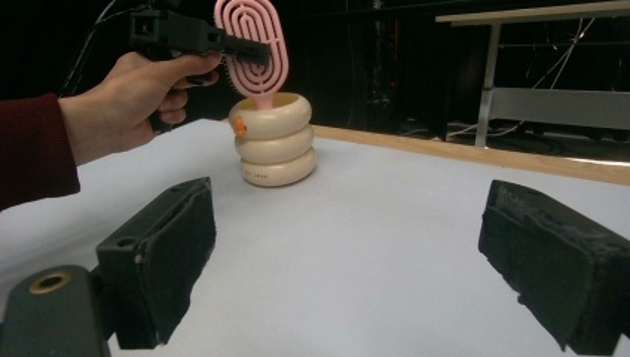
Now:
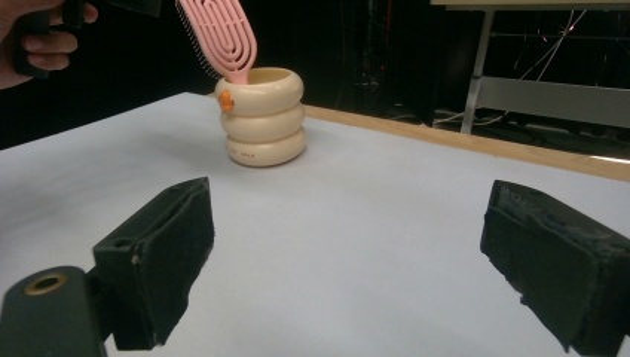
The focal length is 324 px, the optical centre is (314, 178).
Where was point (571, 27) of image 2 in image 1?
[581, 34]
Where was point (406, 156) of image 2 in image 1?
[413, 171]
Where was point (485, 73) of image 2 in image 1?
[496, 84]
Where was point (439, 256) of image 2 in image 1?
[446, 266]
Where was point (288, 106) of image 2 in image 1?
[298, 128]
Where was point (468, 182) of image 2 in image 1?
[475, 193]
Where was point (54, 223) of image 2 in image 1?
[84, 246]
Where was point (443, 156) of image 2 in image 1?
[450, 170]
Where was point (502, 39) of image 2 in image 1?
[511, 50]
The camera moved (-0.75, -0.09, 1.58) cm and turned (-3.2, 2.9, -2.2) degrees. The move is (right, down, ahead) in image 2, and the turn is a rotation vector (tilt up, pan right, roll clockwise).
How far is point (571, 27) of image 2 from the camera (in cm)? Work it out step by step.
Match in image 1: (581, 34)
Lens distortion: small
With the camera's turn undone = (581, 34) rotated by (3.2, -2.9, 2.2) degrees = (566, 28)
Shift in x = 566 - 571 = -5 px, too small to triangulate
Depth ≈ 142.7 cm
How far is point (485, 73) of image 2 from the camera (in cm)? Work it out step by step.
Match in image 1: (496, 84)
Lens distortion: small
With the camera's turn undone = (496, 84) rotated by (3.2, -2.9, 2.2) degrees = (482, 74)
Shift in x = 482 - 485 = -3 px, too small to triangulate
Depth ≈ 161.2 cm
